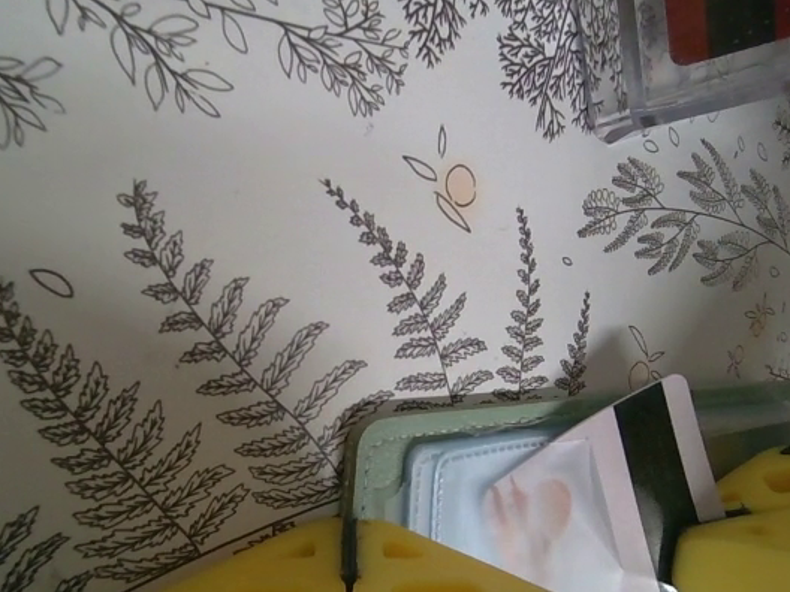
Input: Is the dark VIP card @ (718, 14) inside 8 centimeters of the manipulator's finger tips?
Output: no
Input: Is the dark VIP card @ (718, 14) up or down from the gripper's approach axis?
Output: up
